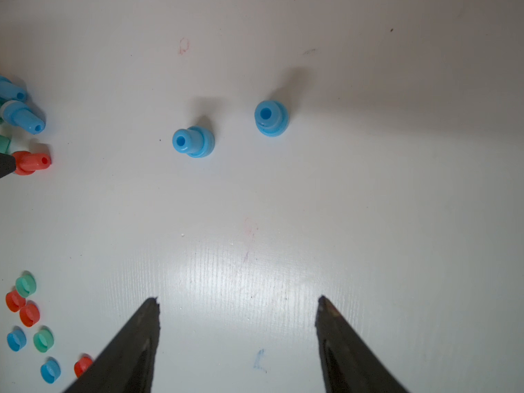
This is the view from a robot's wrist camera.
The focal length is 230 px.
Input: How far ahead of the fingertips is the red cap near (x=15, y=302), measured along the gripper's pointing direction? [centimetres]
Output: approx. 14.6 cm
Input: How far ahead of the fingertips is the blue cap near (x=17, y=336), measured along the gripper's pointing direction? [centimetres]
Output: approx. 12.9 cm
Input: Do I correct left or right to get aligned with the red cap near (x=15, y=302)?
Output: left
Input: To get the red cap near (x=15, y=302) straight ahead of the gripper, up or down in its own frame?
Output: down
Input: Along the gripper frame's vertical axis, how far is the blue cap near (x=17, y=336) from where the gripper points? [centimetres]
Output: 22.7 cm down
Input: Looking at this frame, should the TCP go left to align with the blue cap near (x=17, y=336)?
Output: yes
